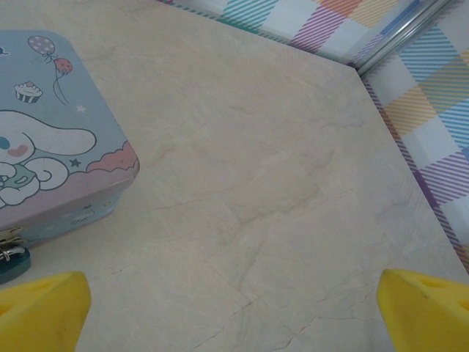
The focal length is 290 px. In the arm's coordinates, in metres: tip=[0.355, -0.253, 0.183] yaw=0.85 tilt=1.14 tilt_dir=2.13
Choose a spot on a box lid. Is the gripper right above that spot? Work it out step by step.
Box lid: pixel (67, 153)
Going straight down, the gripper lands at: (115, 333)
Error right in the image ≈ -0.064 m
Error up in the image ≈ 0.086 m
Image right, in the arm's axes = (cos(yaw), sin(yaw)) = (cos(0.85), sin(0.85)) = (0.660, 0.751)
Image up, in the arm's axes = (-sin(yaw), cos(yaw)) = (-0.751, 0.660)
Move = error right * image right + error up * image up = -0.064 * (0.660, 0.751) + 0.086 * (-0.751, 0.660) = (-0.107, 0.009) m
Target = tip + move = (0.355, -0.253) + (-0.107, 0.009) = (0.248, -0.244) m
Distance to move = sqrt((-0.107)^2 + 0.009^2) = 0.107 m
Lined up (within 0.02 m)? 0.107 >= 0.02, so no
